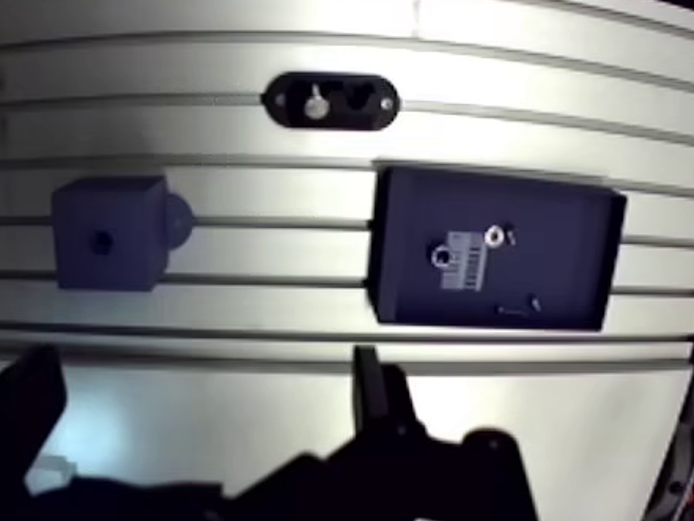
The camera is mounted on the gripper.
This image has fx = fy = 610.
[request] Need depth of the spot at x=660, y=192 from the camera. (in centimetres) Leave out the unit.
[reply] 51.4
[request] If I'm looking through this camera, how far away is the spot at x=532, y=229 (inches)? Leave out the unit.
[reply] 19.9
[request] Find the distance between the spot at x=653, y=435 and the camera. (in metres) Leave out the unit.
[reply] 0.574
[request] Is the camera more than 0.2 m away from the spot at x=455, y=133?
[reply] Yes
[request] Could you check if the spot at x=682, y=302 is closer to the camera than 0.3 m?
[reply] No
